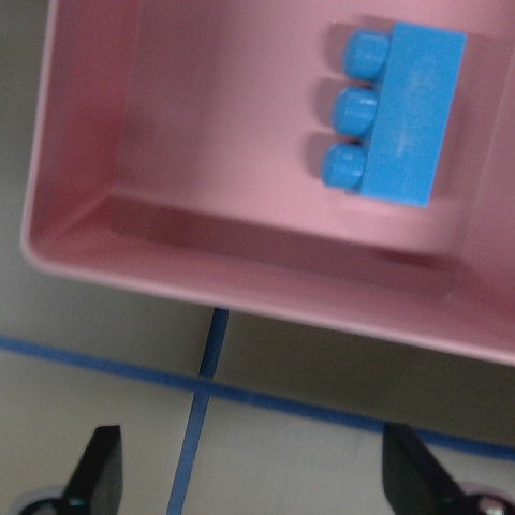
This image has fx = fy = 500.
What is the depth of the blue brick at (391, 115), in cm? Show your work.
Actual span: about 9.1 cm
Endpoints: (376, 197), (409, 23)
Span in pixels = sqrt((409 - 376)^2 + (197 - 23)^2) = 177 px
Distance = focal length * actual span / span in pixels = 500 * 9.1 / 177 = 25.7 cm
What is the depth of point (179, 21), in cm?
29.3
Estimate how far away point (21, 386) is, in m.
0.328
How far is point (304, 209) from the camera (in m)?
0.304
